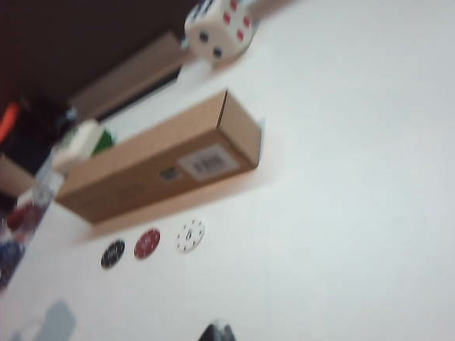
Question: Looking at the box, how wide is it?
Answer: The box has a width of 3.5 in.

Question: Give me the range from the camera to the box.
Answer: The depth of the box is 15.8 in.

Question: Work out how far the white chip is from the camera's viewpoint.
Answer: The image puts the white chip at a depth of 14.7 in.

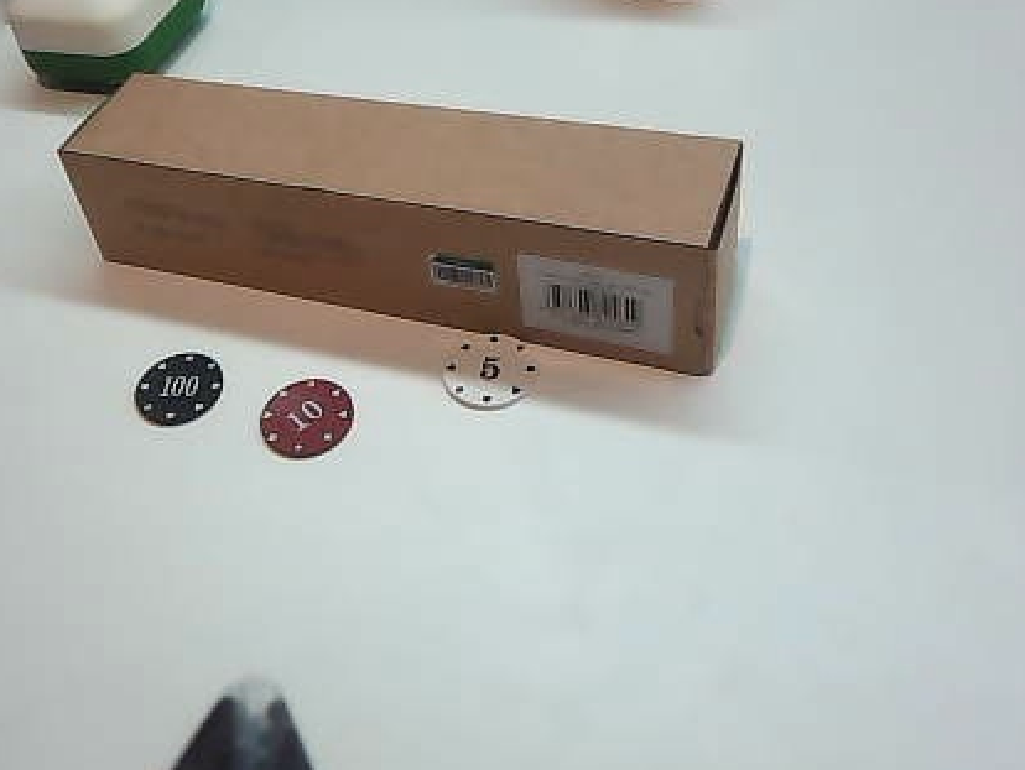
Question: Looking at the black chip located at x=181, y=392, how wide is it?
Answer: The black chip located at x=181, y=392 has a width of 1.5 in.

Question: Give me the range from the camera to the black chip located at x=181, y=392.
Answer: The depth of the black chip located at x=181, y=392 is 18.9 in.

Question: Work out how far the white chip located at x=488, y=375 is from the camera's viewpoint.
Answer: The image puts the white chip located at x=488, y=375 at a depth of 17.9 in.

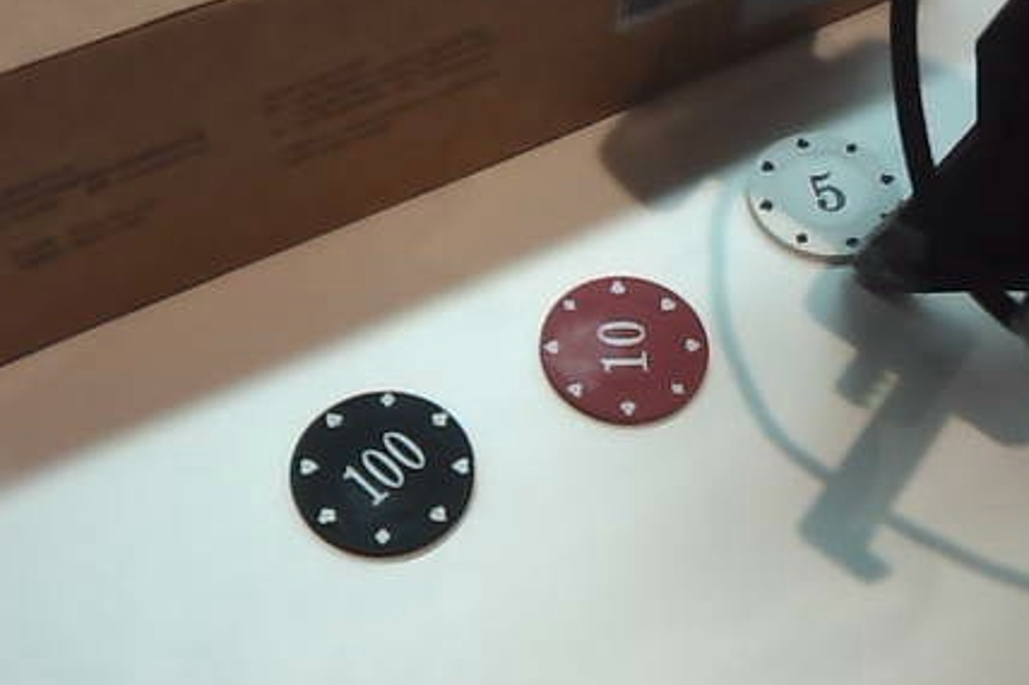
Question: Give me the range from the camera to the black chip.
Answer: The depth of the black chip is 9.0 in.

